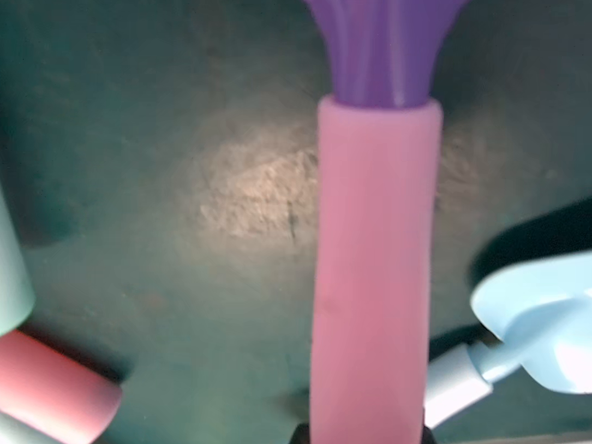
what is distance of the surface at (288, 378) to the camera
The camera is 159 millimetres from the surface at (288, 378).
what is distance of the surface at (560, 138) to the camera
The camera is 85 millimetres from the surface at (560, 138).
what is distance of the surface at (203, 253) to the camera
The camera is 125 millimetres from the surface at (203, 253).
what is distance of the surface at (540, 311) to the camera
The camera is 107 millimetres from the surface at (540, 311).
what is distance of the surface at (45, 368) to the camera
The camera is 153 millimetres from the surface at (45, 368).
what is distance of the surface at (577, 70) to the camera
The camera is 77 millimetres from the surface at (577, 70).
